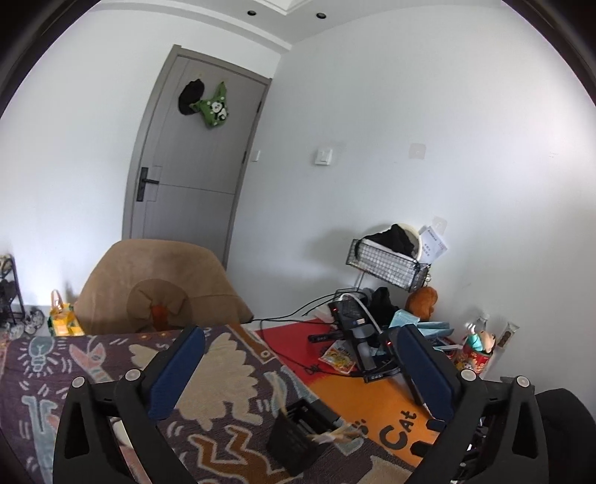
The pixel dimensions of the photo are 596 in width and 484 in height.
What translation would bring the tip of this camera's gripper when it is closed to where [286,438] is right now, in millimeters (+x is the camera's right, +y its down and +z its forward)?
(-17, 206, 107)

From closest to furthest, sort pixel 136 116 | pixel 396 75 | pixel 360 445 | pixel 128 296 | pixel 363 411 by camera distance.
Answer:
pixel 360 445
pixel 363 411
pixel 128 296
pixel 396 75
pixel 136 116

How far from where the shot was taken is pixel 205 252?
691 mm

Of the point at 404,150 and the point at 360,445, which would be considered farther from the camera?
the point at 404,150

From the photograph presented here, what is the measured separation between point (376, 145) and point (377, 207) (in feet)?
0.92

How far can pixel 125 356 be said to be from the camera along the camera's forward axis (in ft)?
1.14

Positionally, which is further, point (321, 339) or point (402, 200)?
point (402, 200)

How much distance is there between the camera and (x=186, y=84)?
1.10m

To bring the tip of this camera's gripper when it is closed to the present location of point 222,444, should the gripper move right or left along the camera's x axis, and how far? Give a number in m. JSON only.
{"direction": "left", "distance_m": 0.123}

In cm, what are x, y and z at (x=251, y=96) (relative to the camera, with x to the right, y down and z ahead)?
(-38.1, -127.7, 144.9)

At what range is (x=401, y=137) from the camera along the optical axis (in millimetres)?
766

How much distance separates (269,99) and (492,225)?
67.69 inches

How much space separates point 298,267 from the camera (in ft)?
3.98

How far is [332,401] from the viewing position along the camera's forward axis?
42.2cm

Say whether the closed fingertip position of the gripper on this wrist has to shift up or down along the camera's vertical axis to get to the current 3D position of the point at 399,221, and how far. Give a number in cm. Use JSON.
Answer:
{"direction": "up", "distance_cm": 17.5}

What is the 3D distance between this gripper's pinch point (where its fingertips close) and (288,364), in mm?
441

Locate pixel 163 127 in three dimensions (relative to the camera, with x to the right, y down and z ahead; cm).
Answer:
(-91.8, -88.4, 115.6)

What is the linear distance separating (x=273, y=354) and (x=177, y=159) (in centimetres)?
145.2

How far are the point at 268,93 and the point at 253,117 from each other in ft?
0.85

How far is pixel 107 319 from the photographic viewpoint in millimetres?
469

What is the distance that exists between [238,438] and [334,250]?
33.84 inches

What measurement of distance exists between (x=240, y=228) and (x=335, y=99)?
1.14 m

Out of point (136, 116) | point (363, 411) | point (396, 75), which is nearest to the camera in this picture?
point (363, 411)

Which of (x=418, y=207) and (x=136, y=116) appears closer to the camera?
(x=418, y=207)

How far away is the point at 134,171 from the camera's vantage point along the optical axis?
1.15 metres

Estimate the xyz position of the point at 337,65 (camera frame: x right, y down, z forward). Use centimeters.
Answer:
(22.4, -114.4, 98.0)

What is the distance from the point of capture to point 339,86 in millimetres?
985
